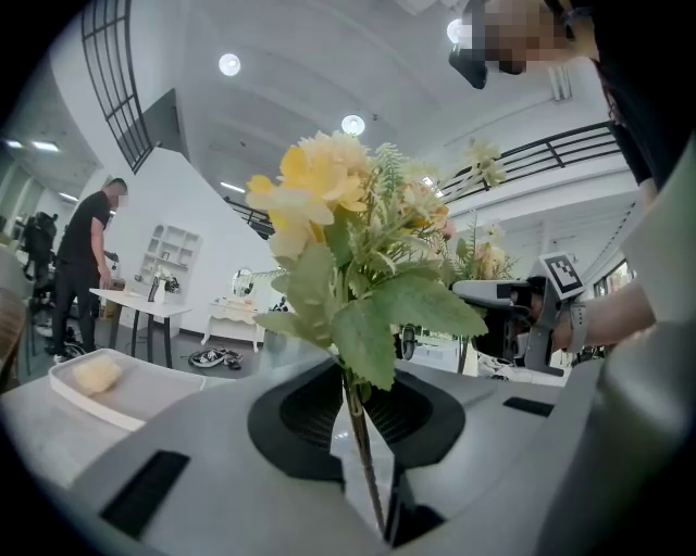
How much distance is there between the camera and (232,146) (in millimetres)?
4009

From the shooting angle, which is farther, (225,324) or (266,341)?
(266,341)

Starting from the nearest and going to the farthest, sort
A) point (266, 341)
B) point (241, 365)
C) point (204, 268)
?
point (241, 365) → point (204, 268) → point (266, 341)

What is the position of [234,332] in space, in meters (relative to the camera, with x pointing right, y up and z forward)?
(-2.109, -1.038, 2.590)

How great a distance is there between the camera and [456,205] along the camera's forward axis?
2.108 meters

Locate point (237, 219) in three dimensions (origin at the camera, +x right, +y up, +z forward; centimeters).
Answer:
(-226.8, 116.7, 288.7)

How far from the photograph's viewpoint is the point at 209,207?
8.132ft

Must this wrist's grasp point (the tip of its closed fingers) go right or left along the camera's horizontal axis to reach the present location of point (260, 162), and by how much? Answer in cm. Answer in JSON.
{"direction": "left", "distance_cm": 323.5}

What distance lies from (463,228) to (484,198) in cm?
52.2

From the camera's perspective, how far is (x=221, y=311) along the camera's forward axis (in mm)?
2398

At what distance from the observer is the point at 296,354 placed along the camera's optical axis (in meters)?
3.006

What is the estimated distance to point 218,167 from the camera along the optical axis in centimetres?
475.3

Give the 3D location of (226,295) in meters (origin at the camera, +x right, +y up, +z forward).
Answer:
(-2.298, -0.361, 2.675)

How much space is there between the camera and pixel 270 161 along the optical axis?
4.846 metres

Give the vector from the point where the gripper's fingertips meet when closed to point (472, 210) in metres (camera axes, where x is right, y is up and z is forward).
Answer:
(1.746, 1.003, 1.804)

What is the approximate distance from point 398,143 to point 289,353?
19.062ft

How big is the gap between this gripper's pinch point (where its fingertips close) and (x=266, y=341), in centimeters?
414.5

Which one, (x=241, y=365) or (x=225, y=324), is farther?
(x=225, y=324)

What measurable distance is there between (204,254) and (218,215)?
81.5 cm

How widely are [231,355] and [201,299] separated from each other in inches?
49.79

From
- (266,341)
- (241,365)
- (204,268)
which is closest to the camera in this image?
(241,365)

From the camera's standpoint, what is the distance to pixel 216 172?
495.4 cm

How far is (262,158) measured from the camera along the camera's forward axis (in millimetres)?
4683

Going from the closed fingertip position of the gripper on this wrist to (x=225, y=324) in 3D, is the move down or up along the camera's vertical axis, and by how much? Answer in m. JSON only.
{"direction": "down", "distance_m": 0.801}

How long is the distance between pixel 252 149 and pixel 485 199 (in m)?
6.608

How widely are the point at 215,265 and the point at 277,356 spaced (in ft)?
6.726
